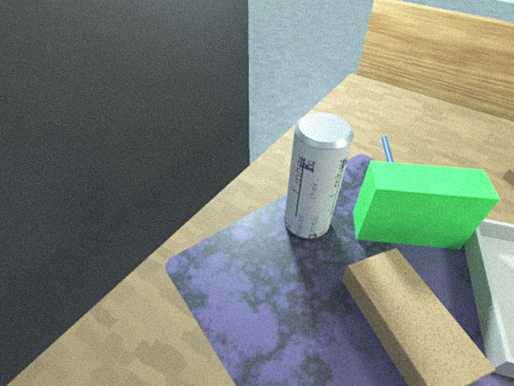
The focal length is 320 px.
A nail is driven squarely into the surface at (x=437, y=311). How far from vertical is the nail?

0 deg

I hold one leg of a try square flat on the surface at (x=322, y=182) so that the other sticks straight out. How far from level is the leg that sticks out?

0 deg

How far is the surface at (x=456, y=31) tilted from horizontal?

90 deg

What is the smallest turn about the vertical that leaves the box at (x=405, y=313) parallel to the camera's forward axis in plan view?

22 deg

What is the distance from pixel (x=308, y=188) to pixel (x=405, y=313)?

13.6 centimetres

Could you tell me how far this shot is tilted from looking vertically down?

44 deg

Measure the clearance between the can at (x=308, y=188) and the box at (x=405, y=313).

5.4 centimetres

